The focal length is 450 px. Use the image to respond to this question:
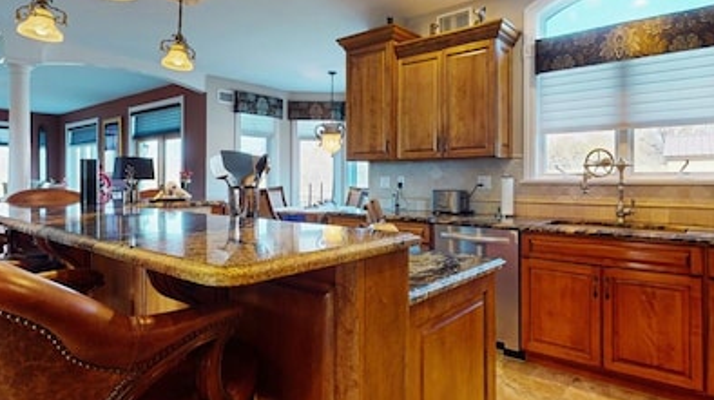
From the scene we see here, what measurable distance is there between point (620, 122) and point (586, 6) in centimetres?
92

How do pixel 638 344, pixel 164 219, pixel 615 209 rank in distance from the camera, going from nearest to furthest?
pixel 164 219, pixel 638 344, pixel 615 209

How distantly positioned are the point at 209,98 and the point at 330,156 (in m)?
2.26

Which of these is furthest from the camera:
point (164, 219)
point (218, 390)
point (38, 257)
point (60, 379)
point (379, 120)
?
point (379, 120)

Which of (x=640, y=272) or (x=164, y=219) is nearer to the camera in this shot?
(x=164, y=219)

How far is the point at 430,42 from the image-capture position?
11.6ft

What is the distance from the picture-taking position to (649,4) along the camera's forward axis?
9.63 feet

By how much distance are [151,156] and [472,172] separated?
6.02 meters

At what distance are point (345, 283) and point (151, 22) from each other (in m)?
4.40

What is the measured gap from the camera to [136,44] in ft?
16.8

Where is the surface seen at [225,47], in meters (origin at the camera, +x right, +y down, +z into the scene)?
(-1.51, -1.78, 5.14)

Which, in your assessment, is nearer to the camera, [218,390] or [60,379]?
[60,379]

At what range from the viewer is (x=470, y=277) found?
140cm

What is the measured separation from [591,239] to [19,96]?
5.55 m

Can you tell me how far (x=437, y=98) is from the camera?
3.56 meters

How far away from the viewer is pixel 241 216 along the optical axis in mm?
1636

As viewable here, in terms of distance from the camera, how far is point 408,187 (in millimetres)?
4192

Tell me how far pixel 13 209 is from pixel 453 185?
3.00 metres

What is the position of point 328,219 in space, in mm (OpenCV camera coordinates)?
(-258, 179, 4298)

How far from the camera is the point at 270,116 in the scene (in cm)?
729

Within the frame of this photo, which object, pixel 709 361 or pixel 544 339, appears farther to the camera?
pixel 544 339

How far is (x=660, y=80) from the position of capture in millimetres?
2934

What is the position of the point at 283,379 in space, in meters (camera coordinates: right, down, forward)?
(-0.18, 0.44, 1.13)
